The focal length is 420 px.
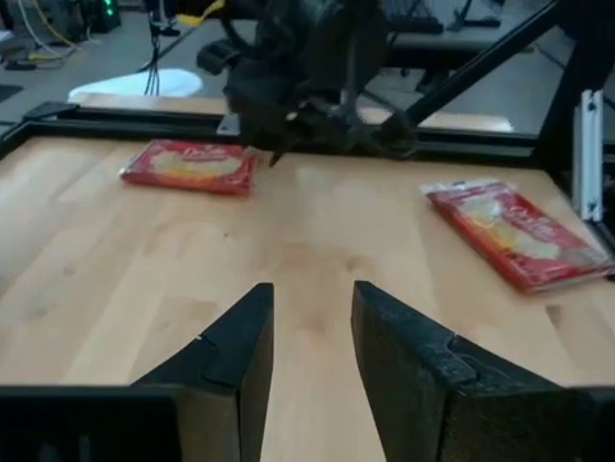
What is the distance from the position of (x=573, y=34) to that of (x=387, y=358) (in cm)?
54.8

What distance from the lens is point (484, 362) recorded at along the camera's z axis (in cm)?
6.5

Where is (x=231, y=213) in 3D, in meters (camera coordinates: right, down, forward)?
(-0.086, -0.019, 0.463)

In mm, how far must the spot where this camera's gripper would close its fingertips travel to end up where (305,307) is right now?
253

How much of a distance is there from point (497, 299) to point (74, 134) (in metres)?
0.590

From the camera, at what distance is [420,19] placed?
87.4 centimetres

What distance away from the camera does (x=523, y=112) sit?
285.1cm

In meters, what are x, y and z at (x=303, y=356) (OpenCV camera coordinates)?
(-0.004, 0.096, 0.319)

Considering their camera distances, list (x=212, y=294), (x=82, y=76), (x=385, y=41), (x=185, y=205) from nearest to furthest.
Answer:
1. (x=385, y=41)
2. (x=212, y=294)
3. (x=185, y=205)
4. (x=82, y=76)

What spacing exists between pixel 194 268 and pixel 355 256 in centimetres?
15.8

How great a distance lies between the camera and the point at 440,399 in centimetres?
6.2

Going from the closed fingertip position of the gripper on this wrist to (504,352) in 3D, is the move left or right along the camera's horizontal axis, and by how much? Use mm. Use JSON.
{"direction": "right", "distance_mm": 151}

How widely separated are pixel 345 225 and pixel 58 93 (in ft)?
10.536

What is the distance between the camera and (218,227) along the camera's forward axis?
44.0 cm

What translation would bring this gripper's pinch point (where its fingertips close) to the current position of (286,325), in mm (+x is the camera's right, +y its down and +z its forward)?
(-20, 58, 232)

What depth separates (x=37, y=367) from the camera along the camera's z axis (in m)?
0.294

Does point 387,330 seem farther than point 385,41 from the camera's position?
No

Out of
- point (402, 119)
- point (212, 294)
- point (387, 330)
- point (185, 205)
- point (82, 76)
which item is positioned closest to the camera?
point (387, 330)

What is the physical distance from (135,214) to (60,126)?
0.843ft

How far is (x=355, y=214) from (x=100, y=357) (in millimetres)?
293

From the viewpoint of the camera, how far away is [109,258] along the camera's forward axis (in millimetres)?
393

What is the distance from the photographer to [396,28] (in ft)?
2.809

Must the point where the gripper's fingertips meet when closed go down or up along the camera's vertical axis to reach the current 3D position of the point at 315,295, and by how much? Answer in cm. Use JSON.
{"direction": "down", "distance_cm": 3.7}

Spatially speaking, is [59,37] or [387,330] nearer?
[387,330]

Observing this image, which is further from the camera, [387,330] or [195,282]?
[195,282]

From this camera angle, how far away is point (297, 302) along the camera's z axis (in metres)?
0.364

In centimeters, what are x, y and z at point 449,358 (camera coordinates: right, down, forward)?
(2.2, 2.0, 6.7)
